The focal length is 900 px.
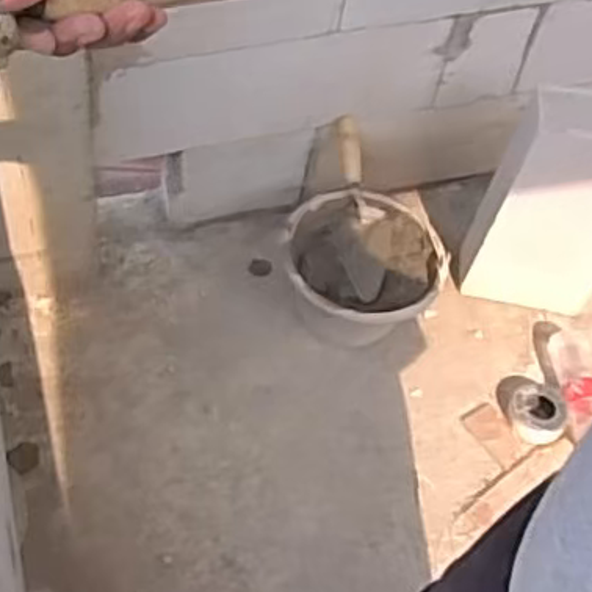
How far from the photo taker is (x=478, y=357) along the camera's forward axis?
159.9 centimetres

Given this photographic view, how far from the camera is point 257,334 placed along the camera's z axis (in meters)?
1.547

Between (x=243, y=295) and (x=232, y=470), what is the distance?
0.324 meters

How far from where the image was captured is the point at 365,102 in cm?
155.6

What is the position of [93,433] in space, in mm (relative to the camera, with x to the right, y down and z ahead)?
(-323, 216, 1413)

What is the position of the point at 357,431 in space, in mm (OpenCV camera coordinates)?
(91, 211, 1485)

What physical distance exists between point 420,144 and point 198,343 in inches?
22.75

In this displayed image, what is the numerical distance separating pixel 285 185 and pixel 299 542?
645 mm

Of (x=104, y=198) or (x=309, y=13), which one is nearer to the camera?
(x=309, y=13)

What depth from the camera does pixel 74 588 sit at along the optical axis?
1281 millimetres

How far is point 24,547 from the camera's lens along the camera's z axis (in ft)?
4.263

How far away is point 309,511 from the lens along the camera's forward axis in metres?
1.393

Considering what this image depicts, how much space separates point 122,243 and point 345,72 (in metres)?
0.514

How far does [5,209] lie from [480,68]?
2.756 ft

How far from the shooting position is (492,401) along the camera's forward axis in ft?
5.087

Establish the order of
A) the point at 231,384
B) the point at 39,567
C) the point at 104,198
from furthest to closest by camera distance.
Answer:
the point at 104,198 → the point at 231,384 → the point at 39,567

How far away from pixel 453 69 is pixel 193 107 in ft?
1.503

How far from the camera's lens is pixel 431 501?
1.445 metres

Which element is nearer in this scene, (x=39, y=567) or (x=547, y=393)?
(x=39, y=567)

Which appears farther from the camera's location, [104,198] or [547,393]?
[104,198]

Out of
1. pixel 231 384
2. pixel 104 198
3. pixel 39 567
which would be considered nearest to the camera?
pixel 39 567

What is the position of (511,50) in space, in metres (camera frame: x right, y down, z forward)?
(0.360, -0.420, 1.570)

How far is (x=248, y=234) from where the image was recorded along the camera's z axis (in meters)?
1.719
